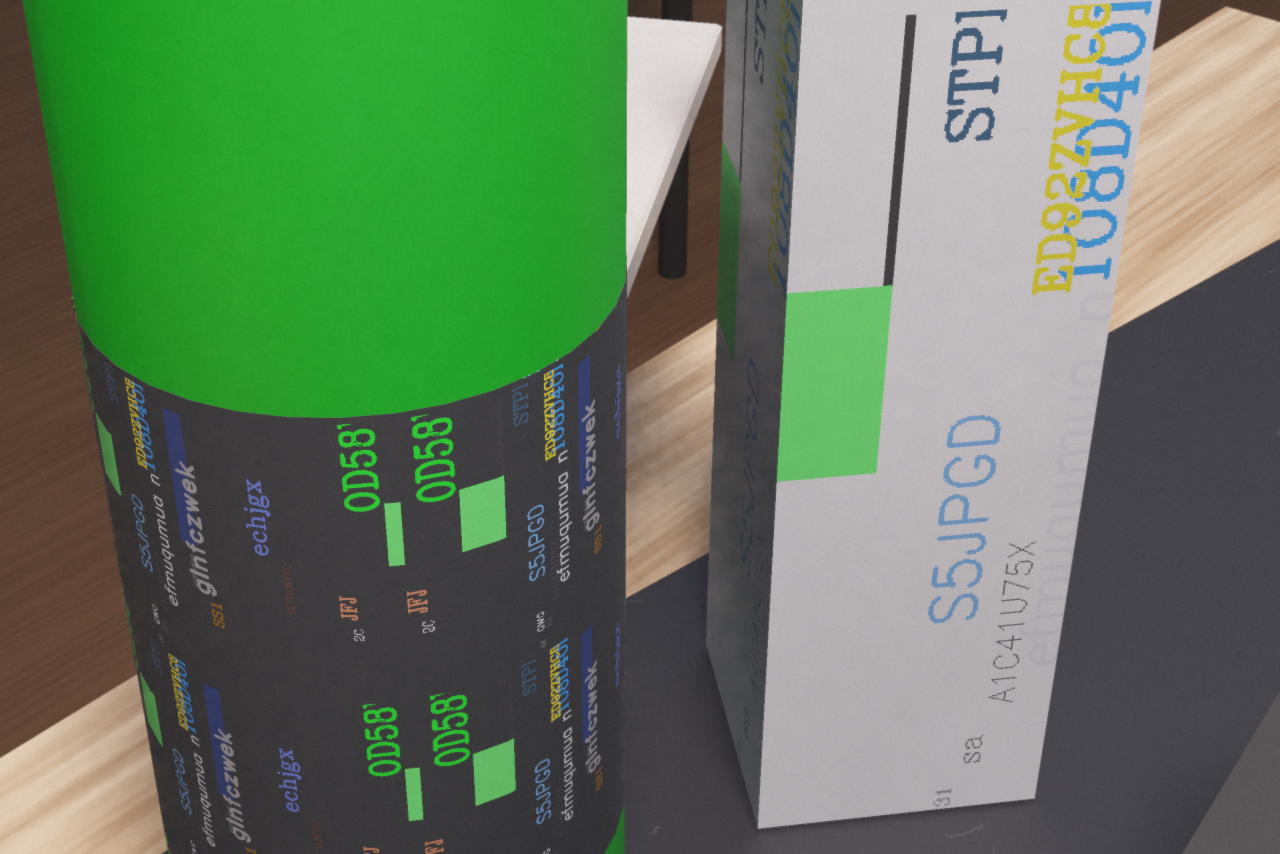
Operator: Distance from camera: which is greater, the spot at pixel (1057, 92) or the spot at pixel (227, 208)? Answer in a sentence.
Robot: The farther one is the spot at pixel (1057, 92).
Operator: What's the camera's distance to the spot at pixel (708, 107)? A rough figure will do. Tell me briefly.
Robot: 92 inches, roughly.
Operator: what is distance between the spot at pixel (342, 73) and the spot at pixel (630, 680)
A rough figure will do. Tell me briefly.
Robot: Somewhere around 10 inches.
